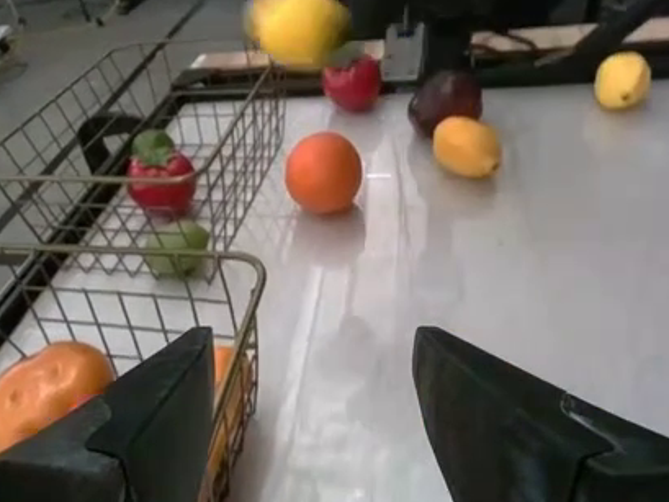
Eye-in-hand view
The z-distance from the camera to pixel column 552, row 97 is 646 mm.
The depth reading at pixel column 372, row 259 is 464 mm.
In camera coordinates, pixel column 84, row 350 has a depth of 327 mm.
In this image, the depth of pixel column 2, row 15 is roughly 4044 mm.
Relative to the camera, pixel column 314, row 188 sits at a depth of 479 mm.
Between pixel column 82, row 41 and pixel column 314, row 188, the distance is 3903 mm.
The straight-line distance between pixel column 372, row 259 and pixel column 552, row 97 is 337 mm.
